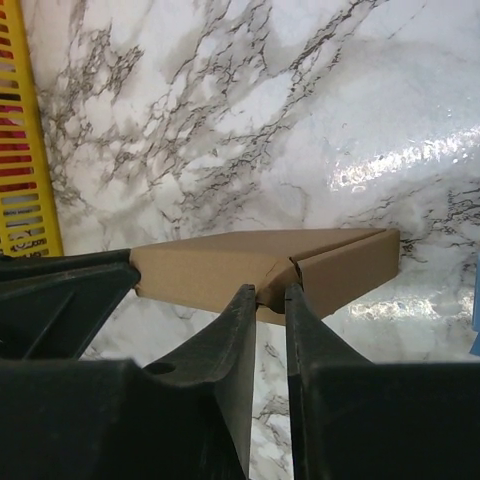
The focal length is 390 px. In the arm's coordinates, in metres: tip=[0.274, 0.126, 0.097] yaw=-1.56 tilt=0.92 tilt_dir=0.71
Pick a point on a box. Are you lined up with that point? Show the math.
Box: pixel (338, 265)
Going straight down, the gripper lands at: (382, 250)
Error right in the picture ≈ 0.009 m, ignoring height (the point only appears left of the landing spot because of the viewpoint)
Error up in the picture ≈ 0.006 m, ignoring height (the point only appears below the landing spot because of the viewpoint)
Picture right, in the arm's axes = (cos(yaw), sin(yaw)) = (cos(-1.56), sin(-1.56)) = (0.011, -1.000)
Picture up, in the arm's axes = (-sin(yaw), cos(yaw)) = (1.000, 0.011)
Move = error right × picture right + error up × picture up = 0.009 × (0.011, -1.000) + 0.006 × (1.000, 0.011) = (0.006, -0.009) m
New position = tip + move = (0.274, 0.126) + (0.006, -0.009) = (0.280, 0.117) m
Distance to move = √(0.006² + (-0.009)²) = 0.011 m
Lined up (within 0.02 m)? 0.011 < 0.02, so yes
